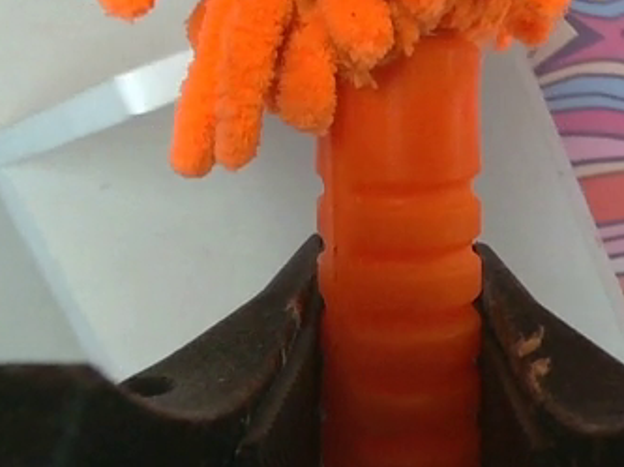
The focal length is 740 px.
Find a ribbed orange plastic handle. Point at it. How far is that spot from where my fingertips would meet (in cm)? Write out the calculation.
Where the fingertips would meet: at (404, 250), depth ≈ 14.9 cm
Ribbed orange plastic handle: at (400, 156), depth ≈ 10.2 cm
Forward = object depth - fingertip depth = 10.2 - 14.9 = -4.7 cm
Right of the fingertips ≈ 0.0 cm
Down from the fingertips ≈ -1.8 cm
Total distance = sqrt(forward^2 + right^2 + down^2) = sqrt((-4.7)^2 + 0.0^2 + (-1.8)^2) = 5.0 cm
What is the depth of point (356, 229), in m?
0.105
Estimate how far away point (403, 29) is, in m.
0.095
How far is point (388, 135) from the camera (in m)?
0.102
